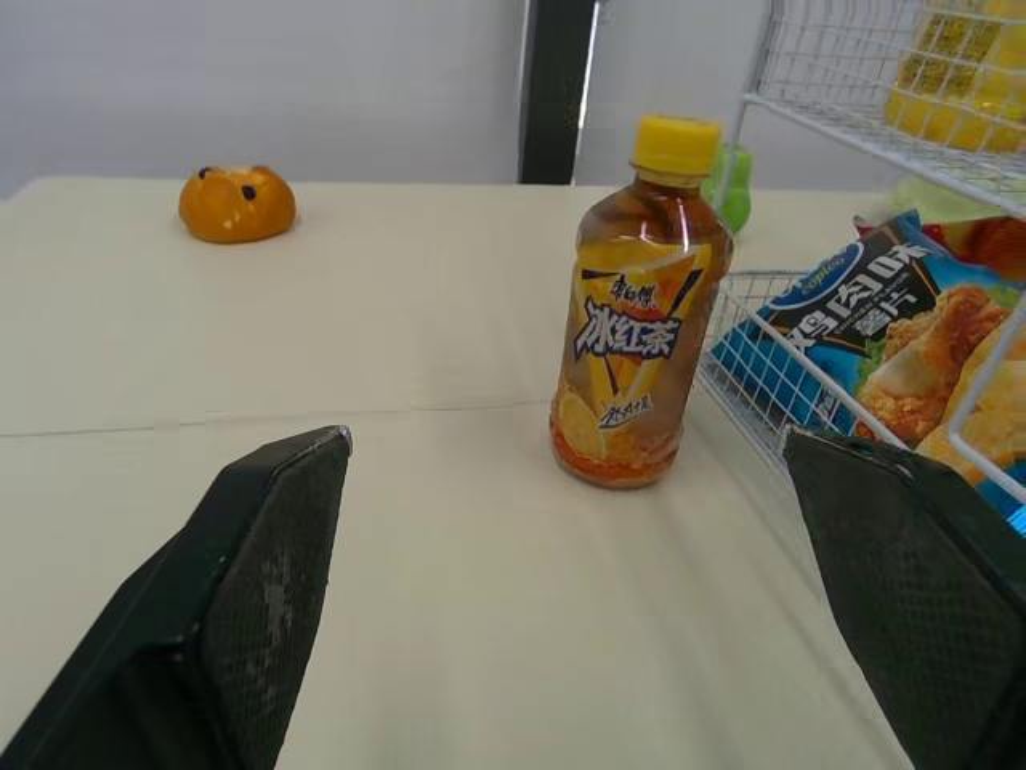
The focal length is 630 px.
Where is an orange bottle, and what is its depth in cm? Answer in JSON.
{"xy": [653, 244], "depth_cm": 22.9}
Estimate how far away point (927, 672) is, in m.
0.069
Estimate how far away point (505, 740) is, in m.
0.192
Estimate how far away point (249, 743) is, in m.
0.065
